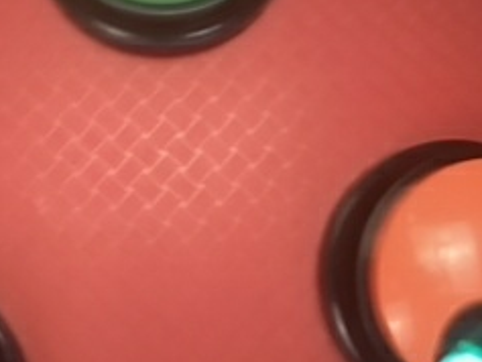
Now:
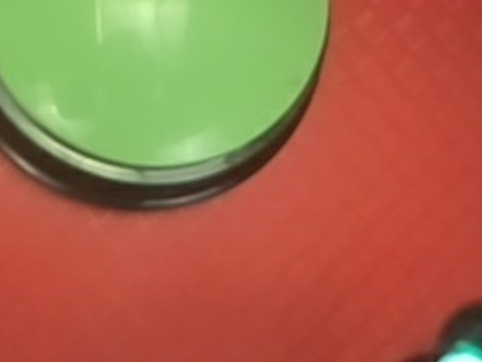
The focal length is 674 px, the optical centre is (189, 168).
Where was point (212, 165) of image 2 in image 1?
out of view
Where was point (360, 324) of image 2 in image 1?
[349, 132]
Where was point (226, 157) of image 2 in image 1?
out of view
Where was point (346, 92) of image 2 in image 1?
out of view
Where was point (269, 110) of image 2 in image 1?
out of view
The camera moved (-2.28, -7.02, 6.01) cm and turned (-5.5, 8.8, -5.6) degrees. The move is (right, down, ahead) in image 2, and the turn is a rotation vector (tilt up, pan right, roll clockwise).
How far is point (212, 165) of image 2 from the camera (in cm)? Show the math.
In image 1: out of view, so can't triangulate
Depth by eye ≈ 13.2 cm
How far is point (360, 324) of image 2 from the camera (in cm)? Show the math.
In image 1: (349, 132)
Lens distortion: small
Without the rotation = (349, 132) rotated by (5.5, -8.8, 5.6) degrees = (249, 79)
Parallax in y = 79 − 324 = -245 px
Pixels from centre = 79 − 168 = -89 px
Depth = (focal length × move down − pixels from centre × move ahead) ÷ parallax = (674 × (-7.02) − (-89) × 6.01) ÷ (-245) = (-4731.48 − (-534.89)) ÷ (-245) = -4196.59 ÷ (-245) = 17.1 cm
